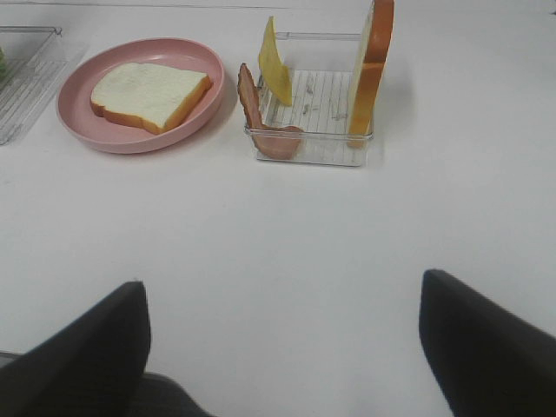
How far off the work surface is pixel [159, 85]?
About 2.9 centimeters.
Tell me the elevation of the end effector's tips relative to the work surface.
About 24.0 centimeters.
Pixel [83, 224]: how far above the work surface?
About 0.0 centimeters.
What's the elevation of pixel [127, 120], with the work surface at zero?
About 1.8 centimeters.
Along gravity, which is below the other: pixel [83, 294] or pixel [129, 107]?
Pixel [83, 294].
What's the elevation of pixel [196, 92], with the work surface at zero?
About 2.0 centimeters.
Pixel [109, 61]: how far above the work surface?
About 2.1 centimeters.
